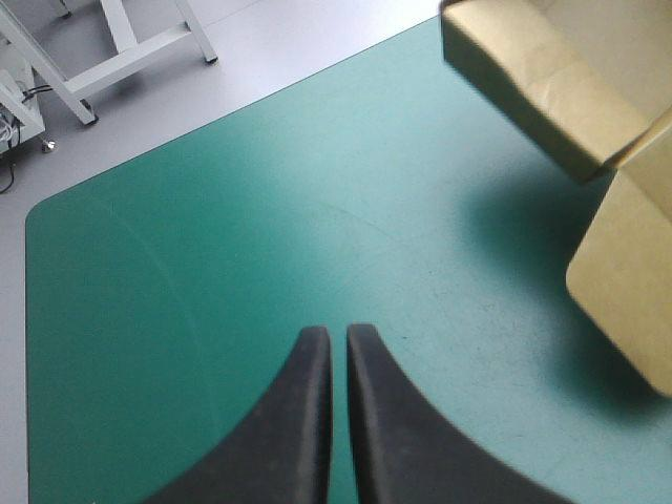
For point (101, 23) and point (474, 166), which is farther from the camera?
A) point (101, 23)
B) point (474, 166)
A

Distance from camera to point (461, 286): does it exceed 0.31 m?
A) No
B) Yes
B

How do point (17, 357) and point (226, 63) compare, which is closer to the camera?
A) point (226, 63)
B) point (17, 357)
B

What's the z-distance of point (16, 296) from the camera?
A) 2.45 m
B) 0.85 m
C) 1.72 m
D) 1.21 m
C

What is the depth value of point (20, 137)?
A) 1.29 m
B) 2.00 m
C) 3.12 m
B

